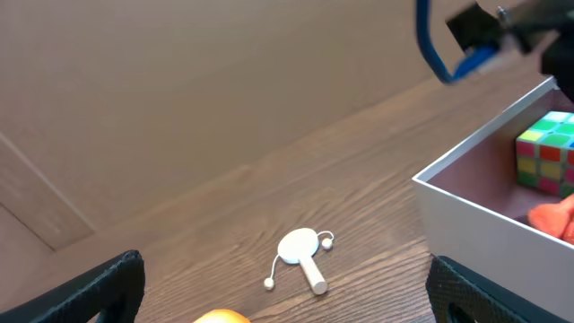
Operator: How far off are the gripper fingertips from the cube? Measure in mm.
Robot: 281 millimeters.
